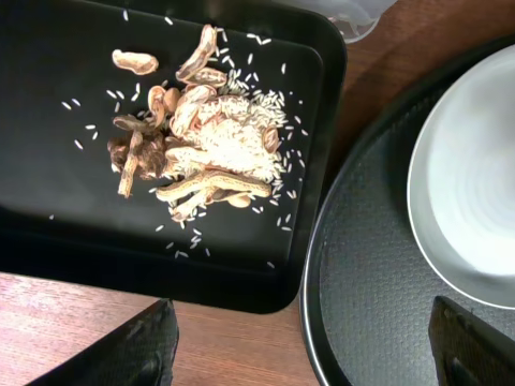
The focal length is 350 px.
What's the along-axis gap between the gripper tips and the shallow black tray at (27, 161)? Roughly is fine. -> 0.16 metres
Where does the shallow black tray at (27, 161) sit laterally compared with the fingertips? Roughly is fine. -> 0.20 metres left
